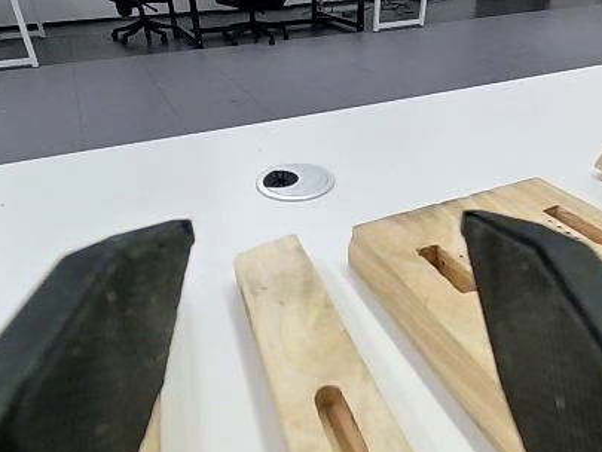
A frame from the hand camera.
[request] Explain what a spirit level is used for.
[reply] A spirit level is used to check whether a surface is perfectly horizontal or vertical.
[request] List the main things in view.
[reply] Slotted wooden pieces, a white table, a round cable grommet, dark gripper fingers, office chairs
[request] How far back from the lens is pixel [522, 167]? Measure in cm.
[reply] about 36.9 cm
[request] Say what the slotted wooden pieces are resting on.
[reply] On the white table
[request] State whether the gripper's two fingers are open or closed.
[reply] The gripper's fingers are open, with a wide gap between them.
